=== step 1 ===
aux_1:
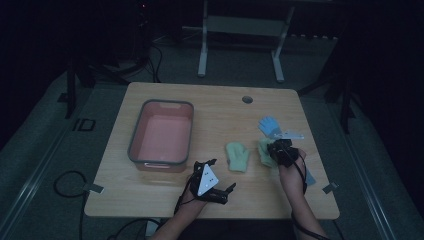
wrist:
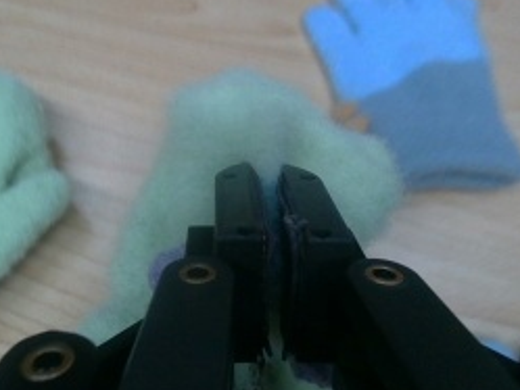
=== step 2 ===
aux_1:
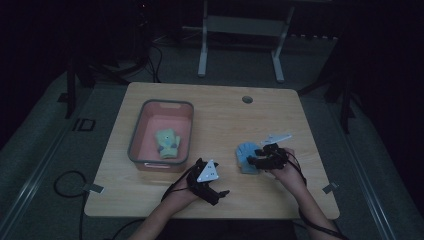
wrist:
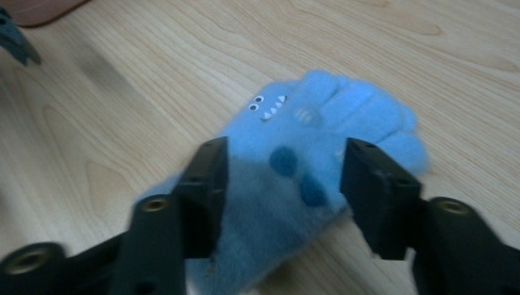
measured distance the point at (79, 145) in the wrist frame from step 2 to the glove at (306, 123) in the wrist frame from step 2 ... 138 mm
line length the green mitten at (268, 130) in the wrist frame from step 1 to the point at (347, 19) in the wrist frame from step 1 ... 148 mm
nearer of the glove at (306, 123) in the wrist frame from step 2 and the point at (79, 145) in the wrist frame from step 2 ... the glove at (306, 123) in the wrist frame from step 2
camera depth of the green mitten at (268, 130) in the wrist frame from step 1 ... 95 mm
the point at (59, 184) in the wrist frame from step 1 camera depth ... 148 mm
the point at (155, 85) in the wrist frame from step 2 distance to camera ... 179 mm
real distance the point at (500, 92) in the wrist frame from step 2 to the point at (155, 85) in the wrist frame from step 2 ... 215 mm
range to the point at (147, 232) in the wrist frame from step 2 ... 58 mm
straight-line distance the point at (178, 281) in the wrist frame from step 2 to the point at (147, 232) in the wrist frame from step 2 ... 16 mm
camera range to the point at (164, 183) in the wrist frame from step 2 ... 140 mm
